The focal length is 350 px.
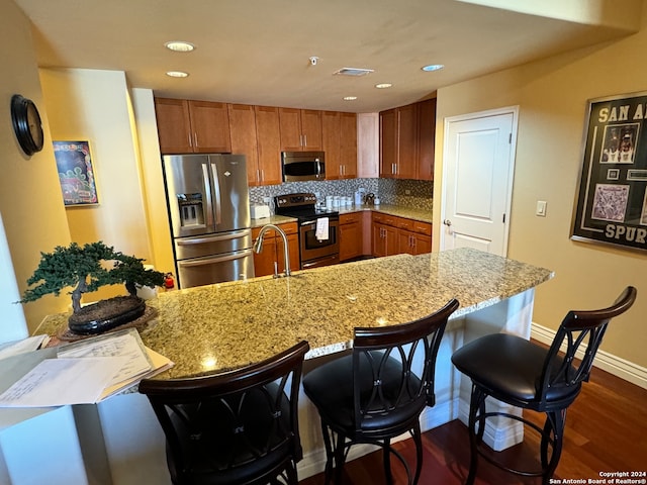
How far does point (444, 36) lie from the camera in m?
2.09

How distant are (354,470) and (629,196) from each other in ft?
8.00

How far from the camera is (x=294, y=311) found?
1438mm

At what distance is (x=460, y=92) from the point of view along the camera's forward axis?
3428 mm

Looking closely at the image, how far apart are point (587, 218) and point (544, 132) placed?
2.47 feet

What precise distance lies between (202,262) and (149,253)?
2.57 ft

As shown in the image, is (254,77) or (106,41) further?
(254,77)

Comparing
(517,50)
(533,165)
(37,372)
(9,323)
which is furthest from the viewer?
(533,165)

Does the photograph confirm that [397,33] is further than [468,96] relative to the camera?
No

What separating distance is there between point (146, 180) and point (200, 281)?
1.19m

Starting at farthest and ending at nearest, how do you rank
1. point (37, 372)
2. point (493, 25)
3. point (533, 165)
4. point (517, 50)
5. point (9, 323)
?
point (533, 165) → point (517, 50) → point (493, 25) → point (9, 323) → point (37, 372)

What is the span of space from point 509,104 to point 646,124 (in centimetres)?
102

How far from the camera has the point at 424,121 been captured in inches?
170

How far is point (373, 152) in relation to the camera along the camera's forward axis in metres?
5.31

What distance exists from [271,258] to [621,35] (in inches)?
146

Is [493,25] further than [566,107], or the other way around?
[566,107]

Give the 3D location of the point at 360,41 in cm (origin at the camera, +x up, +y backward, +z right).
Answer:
(124, -214, 23)

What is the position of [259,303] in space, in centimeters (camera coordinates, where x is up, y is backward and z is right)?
(-27, -154, -28)

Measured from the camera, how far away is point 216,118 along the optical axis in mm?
4105

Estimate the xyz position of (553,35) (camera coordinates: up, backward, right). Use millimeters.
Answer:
(1294, -2174, 1440)

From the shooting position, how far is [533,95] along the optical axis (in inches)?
110

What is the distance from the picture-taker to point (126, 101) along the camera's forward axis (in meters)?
2.73

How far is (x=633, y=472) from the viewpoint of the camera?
1.73 metres
